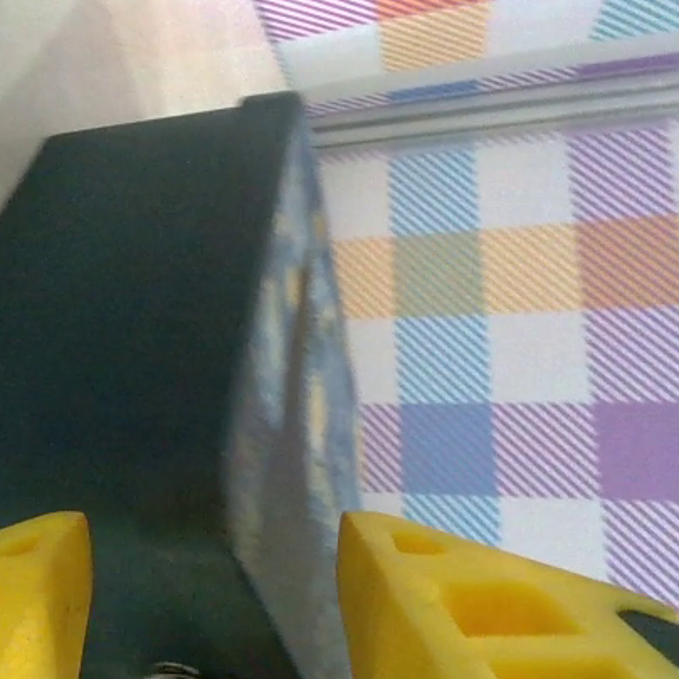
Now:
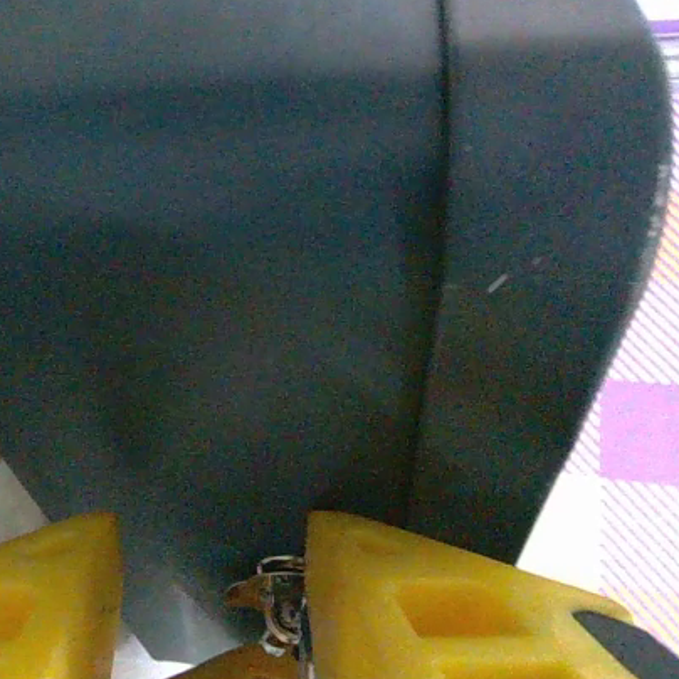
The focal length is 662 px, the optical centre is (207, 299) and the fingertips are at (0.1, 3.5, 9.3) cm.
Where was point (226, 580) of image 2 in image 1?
[137, 673]
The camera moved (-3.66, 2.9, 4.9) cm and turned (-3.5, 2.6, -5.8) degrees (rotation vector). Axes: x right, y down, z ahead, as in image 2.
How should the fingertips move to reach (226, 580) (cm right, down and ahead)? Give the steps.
In image 1: (137, 673)
Lens distortion: small
Corrected for the turn = (137, 673) rotated by (3.5, -2.6, 5.8) degrees = (75, 614)
Disparity in x = 75 - 226 = -151 px
Pixels from centre = 75 - 207 = -132 px
Depth = (focal length * move right - pixels from centre * move ahead) / disparity = (662 * (-3.66) - (-132) * 4.9) / (-151) = (-2422.92 - (-646.8)) / (-151) = -1776.12 / (-151) = 11.8 cm
Right of the camera = (x - centre x) * depth / focal length = (226 - 207) * 11.8 / 662 = 0.3 cm
Down from the camera = (y - centre y) * depth / focal length = (580 - 299) * 11.8 / 662 = 5.0 cm
Offset = (right, down, depth) - fingertips = (0.3, 5.0, 11.8) - (0.1, 3.5, 9.3) = (0.2, 1.5, 2.5) cm
Between the fingers? no
